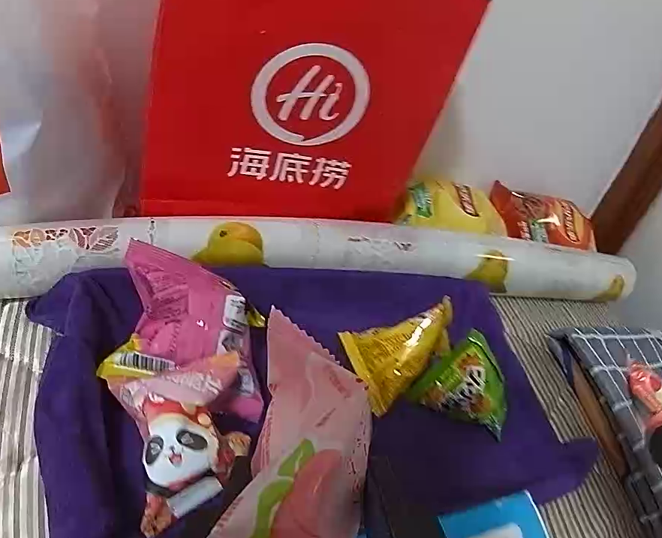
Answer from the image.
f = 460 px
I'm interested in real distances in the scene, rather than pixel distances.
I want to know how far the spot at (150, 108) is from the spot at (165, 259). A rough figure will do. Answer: 11 cm
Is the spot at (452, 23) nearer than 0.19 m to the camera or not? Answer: no
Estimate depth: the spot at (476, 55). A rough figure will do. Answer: 46 cm
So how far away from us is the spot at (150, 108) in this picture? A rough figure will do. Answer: 29 cm
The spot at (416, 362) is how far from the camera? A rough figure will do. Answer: 32 cm
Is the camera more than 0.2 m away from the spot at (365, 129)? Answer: yes
